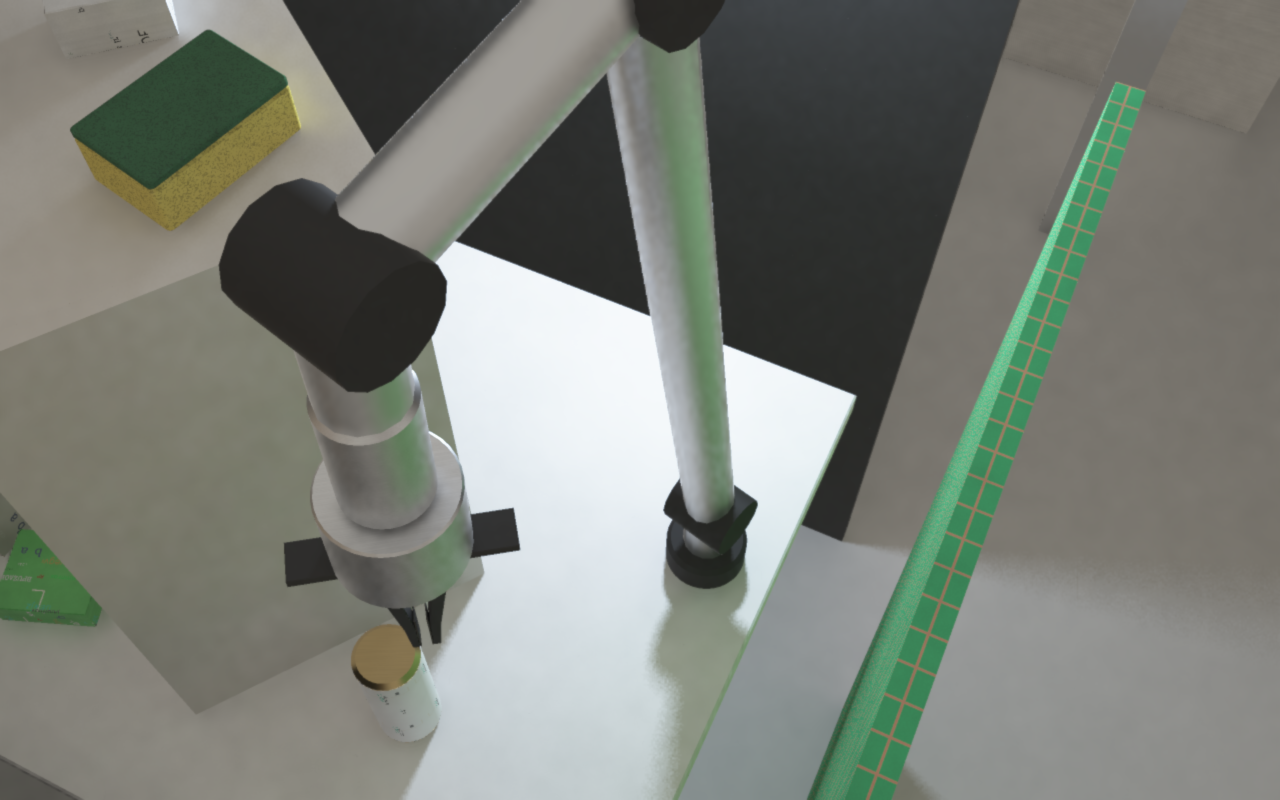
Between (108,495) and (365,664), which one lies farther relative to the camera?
(365,664)

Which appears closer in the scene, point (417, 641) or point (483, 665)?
point (417, 641)

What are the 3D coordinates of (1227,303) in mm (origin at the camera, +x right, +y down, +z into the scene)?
(1074, -176, 2330)

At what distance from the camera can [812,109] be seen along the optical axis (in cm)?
134.9

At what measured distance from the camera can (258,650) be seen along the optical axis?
1.04 meters

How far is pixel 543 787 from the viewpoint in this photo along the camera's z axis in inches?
41.08

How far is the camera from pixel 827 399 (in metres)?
1.25

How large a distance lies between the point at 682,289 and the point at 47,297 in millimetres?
338

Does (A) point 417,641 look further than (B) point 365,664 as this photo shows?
No

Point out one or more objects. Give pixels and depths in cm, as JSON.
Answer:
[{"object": "box", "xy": [43, 587], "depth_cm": 110.4}]

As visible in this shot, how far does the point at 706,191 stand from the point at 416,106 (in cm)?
109.4

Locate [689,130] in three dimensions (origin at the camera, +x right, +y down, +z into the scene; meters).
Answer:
(0.023, -0.123, 0.582)

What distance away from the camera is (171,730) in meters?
1.07

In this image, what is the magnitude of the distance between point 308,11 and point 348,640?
33.84 inches

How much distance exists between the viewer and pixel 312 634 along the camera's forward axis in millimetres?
1068

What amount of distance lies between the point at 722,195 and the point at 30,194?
0.93 meters

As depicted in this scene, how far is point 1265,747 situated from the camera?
1892 mm

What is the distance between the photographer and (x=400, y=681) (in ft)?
3.13
